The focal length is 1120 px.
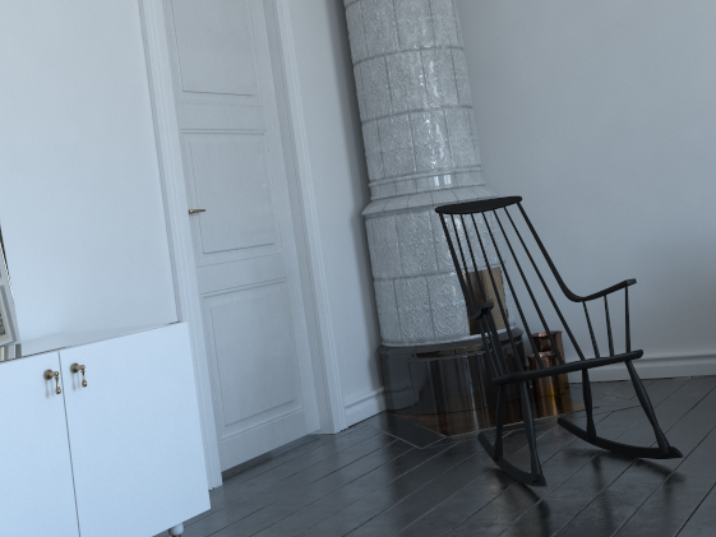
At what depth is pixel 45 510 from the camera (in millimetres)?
3163

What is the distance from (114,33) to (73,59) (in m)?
0.28

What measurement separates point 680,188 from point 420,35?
1519 millimetres

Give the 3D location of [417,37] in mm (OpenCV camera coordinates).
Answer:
(309, -1179, 5667)

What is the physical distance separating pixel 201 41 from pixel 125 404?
2107 millimetres

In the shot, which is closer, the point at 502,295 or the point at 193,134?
the point at 193,134

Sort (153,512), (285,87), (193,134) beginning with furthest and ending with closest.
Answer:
(285,87), (193,134), (153,512)

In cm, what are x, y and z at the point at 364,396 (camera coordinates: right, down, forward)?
(3, 64, 583)

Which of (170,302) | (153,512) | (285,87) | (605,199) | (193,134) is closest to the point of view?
(153,512)

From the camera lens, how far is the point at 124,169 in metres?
4.41

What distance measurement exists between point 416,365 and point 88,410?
260 centimetres

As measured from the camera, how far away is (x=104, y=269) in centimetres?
426

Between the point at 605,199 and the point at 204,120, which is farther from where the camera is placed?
the point at 605,199

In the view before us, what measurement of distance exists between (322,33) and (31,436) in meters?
3.31

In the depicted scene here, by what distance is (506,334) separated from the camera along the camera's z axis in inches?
227

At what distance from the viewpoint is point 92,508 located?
3.32m

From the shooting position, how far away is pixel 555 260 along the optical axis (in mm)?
6034

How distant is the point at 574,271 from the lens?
599cm

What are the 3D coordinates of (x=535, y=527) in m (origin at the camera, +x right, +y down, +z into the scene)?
(0.53, 0.77, 3.51)

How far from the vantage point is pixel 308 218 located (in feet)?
18.1

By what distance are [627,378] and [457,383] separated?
0.92 metres

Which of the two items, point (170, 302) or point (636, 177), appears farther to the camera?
point (636, 177)

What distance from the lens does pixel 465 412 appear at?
5602mm
